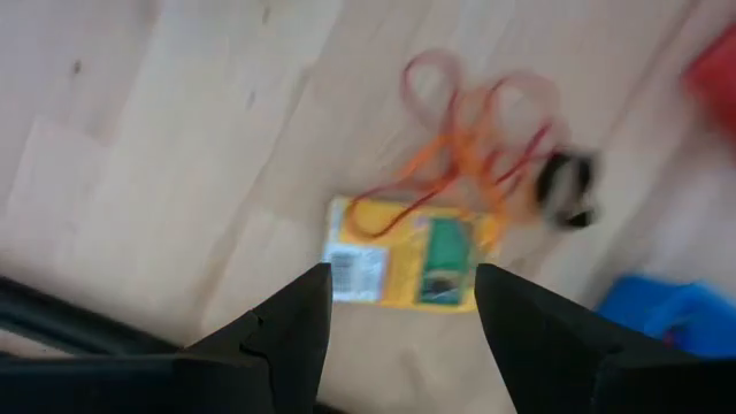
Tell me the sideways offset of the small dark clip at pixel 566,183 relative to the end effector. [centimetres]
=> Close to 11.9 centimetres right.
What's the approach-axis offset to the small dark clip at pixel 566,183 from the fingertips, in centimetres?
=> Close to 14.1 centimetres.
